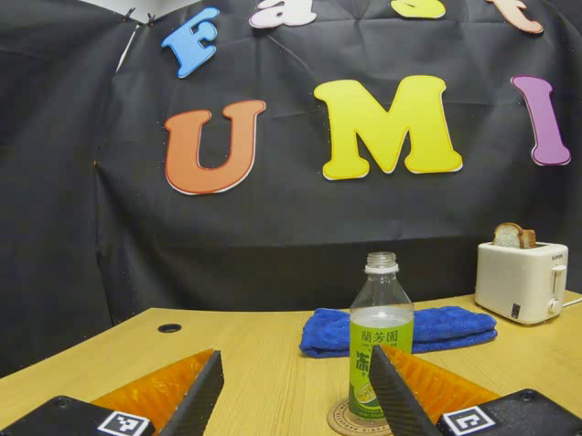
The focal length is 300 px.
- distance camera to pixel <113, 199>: 726mm
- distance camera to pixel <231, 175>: 682mm
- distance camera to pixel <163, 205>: 699mm
